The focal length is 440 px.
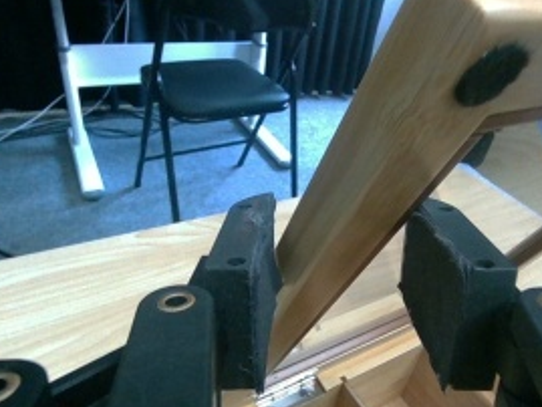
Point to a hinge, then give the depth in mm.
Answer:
(287, 399), 239 mm

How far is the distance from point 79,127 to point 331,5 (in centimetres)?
133.8

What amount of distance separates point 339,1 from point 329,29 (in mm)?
139

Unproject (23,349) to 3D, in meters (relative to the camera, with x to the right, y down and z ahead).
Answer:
(-0.185, 0.110, 0.335)

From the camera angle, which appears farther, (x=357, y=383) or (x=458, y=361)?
(x=357, y=383)

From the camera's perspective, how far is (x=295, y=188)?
59.00 inches

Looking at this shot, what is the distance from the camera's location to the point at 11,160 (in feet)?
5.47

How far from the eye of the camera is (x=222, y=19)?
3.576 ft

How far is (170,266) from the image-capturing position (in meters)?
0.42

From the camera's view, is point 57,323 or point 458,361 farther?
point 57,323

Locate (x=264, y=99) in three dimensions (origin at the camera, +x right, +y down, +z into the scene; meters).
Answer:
(-0.014, -0.293, 1.254)

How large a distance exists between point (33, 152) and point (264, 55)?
0.98 m

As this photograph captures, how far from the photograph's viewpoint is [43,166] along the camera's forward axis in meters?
1.65

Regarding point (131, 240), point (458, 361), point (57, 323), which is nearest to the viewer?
point (458, 361)

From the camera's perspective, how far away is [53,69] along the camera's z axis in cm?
189.3

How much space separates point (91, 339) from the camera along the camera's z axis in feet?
1.14

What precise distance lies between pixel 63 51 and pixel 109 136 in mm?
455

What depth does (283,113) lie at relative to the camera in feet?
7.08
